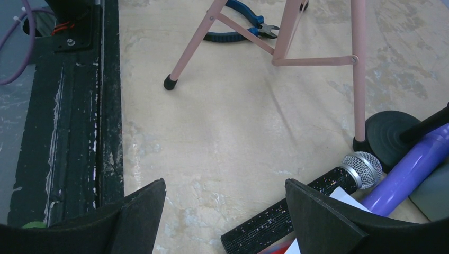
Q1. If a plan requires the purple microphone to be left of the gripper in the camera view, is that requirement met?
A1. No.

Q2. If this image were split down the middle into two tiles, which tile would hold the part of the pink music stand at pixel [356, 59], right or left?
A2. Right.

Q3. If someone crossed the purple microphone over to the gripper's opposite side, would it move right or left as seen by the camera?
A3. Left.

